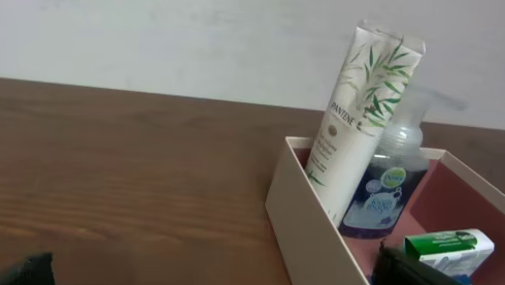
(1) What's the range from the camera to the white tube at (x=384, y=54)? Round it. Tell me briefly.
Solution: The camera is 10 in from the white tube at (x=384, y=54).
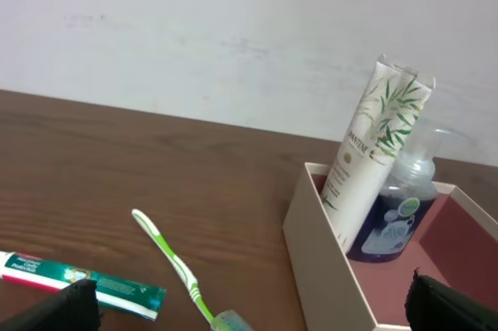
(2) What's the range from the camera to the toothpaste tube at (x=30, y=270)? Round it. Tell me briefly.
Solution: The camera is 10 in from the toothpaste tube at (x=30, y=270).
